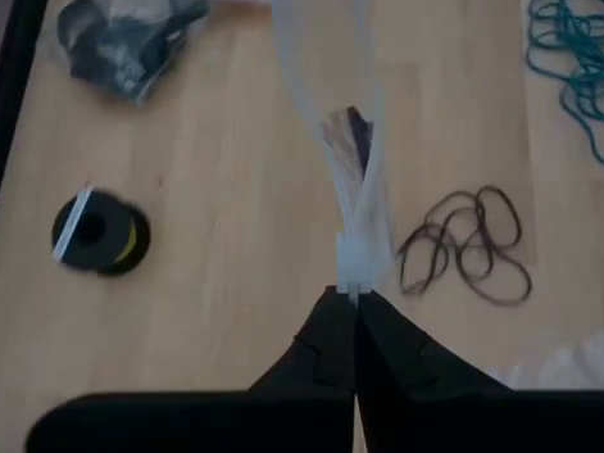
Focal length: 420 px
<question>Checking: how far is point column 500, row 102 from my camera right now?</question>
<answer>33.7 centimetres.</answer>
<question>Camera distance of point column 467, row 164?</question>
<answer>32.9 centimetres.</answer>
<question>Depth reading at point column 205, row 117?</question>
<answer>37.8 centimetres.</answer>
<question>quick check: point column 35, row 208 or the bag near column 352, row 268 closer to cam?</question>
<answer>The bag near column 352, row 268.</answer>
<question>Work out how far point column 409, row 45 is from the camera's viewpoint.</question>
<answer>36.4 centimetres.</answer>
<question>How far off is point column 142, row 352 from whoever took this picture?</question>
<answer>33.3 centimetres.</answer>
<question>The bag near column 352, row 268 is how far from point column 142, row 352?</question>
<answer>28.6 centimetres.</answer>
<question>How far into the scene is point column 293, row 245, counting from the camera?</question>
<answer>33.5 centimetres.</answer>
